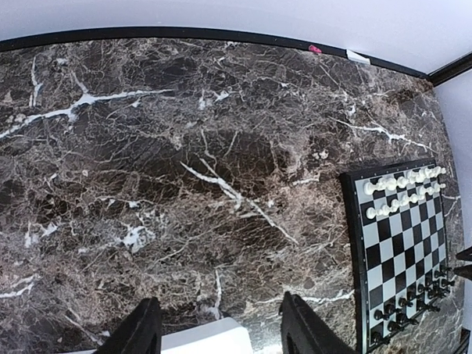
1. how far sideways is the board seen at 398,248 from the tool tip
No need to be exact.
right by 28 cm
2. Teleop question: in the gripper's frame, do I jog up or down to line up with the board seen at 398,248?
down
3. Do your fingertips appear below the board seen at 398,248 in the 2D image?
yes
